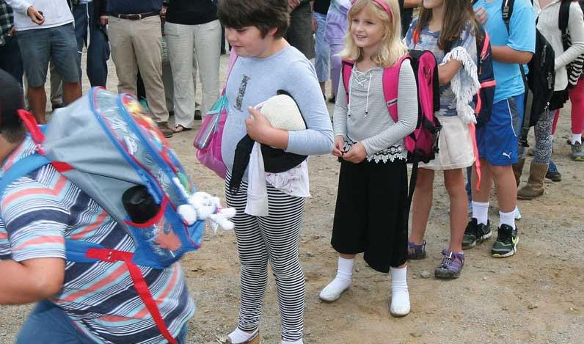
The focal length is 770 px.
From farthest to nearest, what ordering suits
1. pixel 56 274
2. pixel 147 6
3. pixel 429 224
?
pixel 147 6 → pixel 429 224 → pixel 56 274

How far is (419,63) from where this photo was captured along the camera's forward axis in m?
4.02

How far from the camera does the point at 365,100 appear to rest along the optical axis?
13.3 feet

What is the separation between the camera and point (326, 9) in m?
9.09

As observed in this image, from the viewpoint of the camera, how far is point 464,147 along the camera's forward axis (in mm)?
4480

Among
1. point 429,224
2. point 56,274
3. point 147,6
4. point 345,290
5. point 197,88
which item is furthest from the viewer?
point 197,88

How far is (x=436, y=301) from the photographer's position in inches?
175

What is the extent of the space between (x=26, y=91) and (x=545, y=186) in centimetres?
533

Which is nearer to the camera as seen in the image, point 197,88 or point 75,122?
point 75,122

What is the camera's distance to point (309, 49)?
909 centimetres

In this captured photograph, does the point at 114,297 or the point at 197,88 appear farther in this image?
the point at 197,88

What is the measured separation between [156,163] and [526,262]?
347 centimetres

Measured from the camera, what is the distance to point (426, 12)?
448 cm

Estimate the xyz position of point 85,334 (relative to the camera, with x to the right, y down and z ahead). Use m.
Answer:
(-0.66, 0.52, 2.41)

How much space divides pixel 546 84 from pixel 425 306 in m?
1.95

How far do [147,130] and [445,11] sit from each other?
259 cm

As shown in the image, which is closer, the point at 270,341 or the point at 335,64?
the point at 270,341

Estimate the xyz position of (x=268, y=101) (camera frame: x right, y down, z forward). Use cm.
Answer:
(-10, -30, 324)

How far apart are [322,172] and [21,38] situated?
3.06 metres

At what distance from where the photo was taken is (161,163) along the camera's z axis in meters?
2.21

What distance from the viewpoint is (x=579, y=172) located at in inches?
276

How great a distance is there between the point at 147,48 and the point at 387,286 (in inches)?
157

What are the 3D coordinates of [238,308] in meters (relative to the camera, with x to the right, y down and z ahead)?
(-0.30, 0.77, 4.31)
